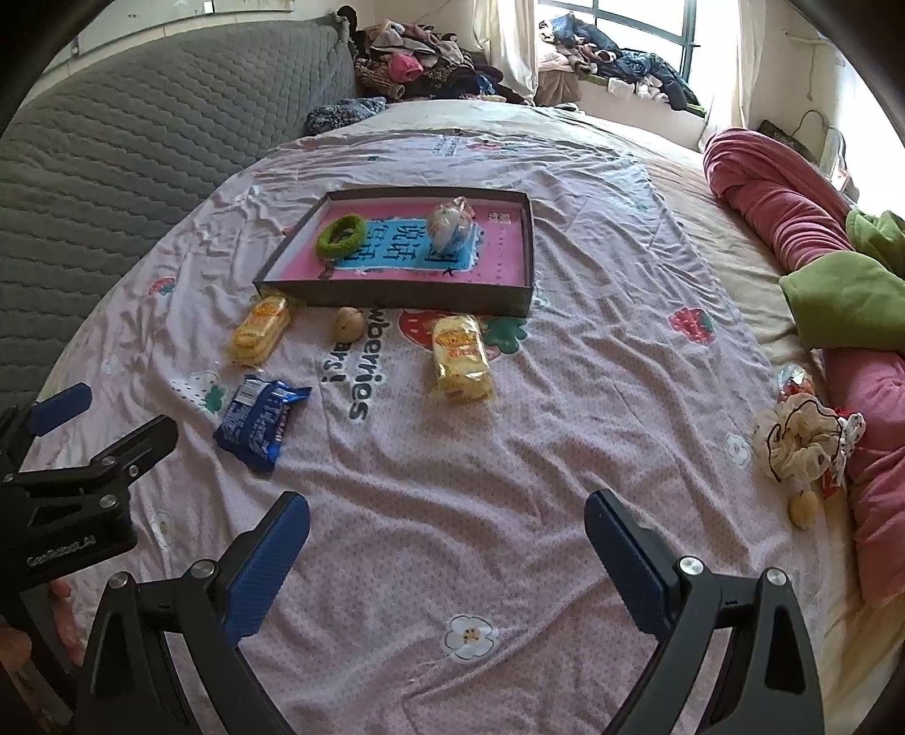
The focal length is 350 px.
depth to the small yellow snack at (463,368) (cm): 24
required jaw opening for the small yellow snack at (463,368) (cm): 4
